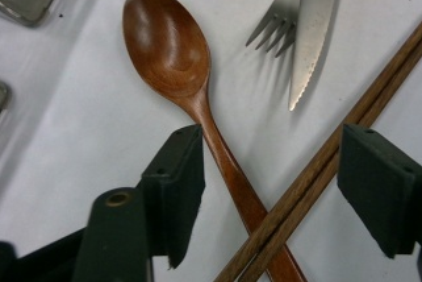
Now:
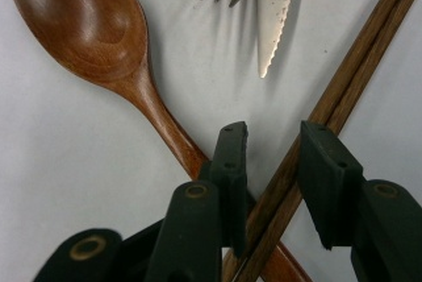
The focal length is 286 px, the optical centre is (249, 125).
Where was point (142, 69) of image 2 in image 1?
[202, 91]
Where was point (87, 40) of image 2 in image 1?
[164, 66]
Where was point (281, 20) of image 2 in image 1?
[310, 71]
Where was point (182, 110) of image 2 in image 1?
[223, 127]
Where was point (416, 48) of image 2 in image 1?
[411, 106]
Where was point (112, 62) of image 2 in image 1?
[179, 84]
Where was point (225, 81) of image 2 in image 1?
[260, 110]
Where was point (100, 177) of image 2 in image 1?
hidden
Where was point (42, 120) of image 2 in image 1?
[116, 119]
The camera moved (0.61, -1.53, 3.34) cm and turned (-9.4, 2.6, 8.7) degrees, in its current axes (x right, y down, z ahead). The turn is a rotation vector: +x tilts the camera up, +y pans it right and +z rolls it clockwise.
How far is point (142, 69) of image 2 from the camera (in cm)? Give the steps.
Match in image 1: (202, 91)
Lens distortion: small
Without the rotation = (202, 91) rotated by (9.4, -2.6, -8.7) degrees = (178, 51)
Shift in x = 178 - 142 = 36 px
Pixels from centre = 178 - 249 = -71 px
Depth = (focal length * move right - pixels from centre * move ahead) / shift = (286 * 0.61 - (-71) * 3.34) / 36 = (174.46 - (-237.14)) / 36 = 411.6 / 36 = 11.4 cm
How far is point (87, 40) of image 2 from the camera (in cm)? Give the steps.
Match in image 1: (164, 66)
Lens distortion: small
Without the rotation = (164, 66) rotated by (9.4, -2.6, -8.7) degrees = (133, 29)
Shift in x = 133 - 87 = 46 px
Pixels from centre = 133 - 249 = -116 px
Depth = (focal length * move right - pixels from centre * move ahead) / shift = (286 * 0.61 - (-116) * 3.34) / 46 = (174.46 - (-387.44)) / 46 = 561.9 / 46 = 12.2 cm
